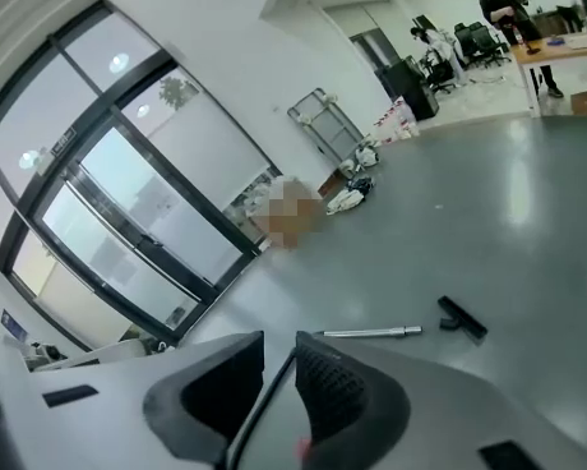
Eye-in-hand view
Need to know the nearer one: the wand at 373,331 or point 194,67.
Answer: the wand at 373,331
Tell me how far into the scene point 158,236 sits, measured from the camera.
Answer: 1.82 m
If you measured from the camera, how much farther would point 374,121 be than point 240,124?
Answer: 0.58 m
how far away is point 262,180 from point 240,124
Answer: 0.71 m
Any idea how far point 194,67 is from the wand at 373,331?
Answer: 2.85 m
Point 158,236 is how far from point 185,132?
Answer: 1.21 m
